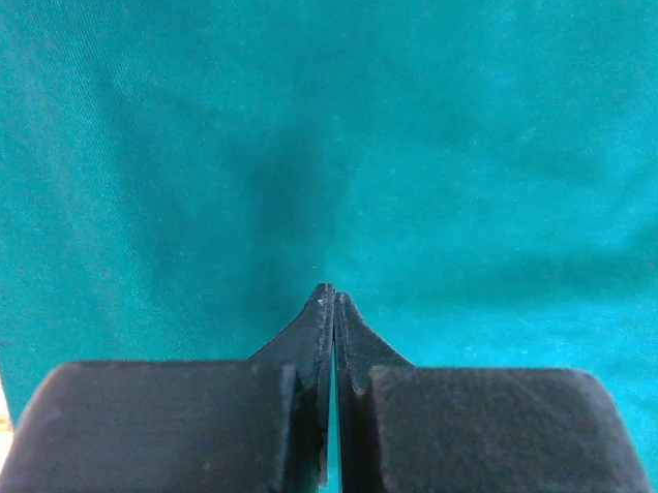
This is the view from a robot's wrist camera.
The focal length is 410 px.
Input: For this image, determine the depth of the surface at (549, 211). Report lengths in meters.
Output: Its depth is about 0.172 meters.
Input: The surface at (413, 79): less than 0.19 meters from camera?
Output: yes
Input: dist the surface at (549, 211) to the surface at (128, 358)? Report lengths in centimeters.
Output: I'd say 18.7 centimeters.
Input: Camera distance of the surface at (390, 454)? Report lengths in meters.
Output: The surface at (390, 454) sits about 0.031 meters away.
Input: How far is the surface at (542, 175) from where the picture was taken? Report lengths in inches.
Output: Its depth is about 6.5 inches.
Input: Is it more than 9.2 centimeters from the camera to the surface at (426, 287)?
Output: yes
